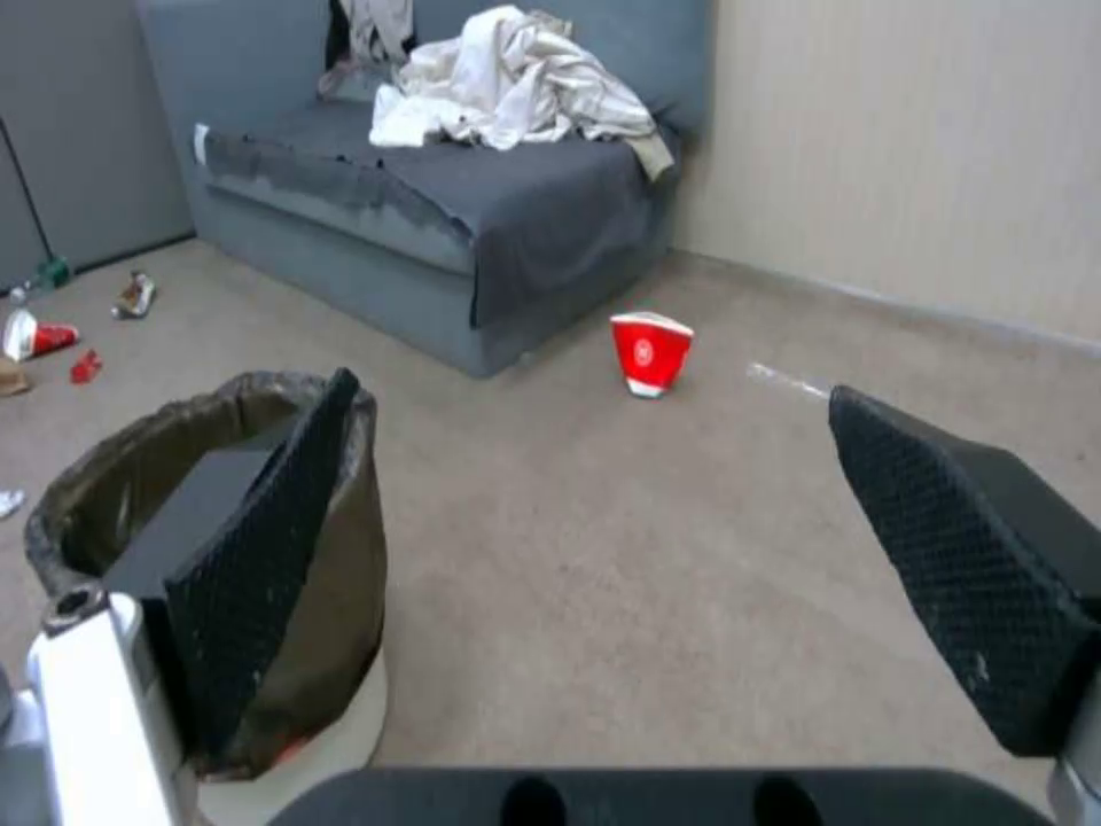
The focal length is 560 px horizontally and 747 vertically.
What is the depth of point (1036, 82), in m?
1.027
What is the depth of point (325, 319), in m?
1.369
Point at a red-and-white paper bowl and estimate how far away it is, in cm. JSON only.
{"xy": [651, 342], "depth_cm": 101.7}
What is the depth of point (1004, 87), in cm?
105.4
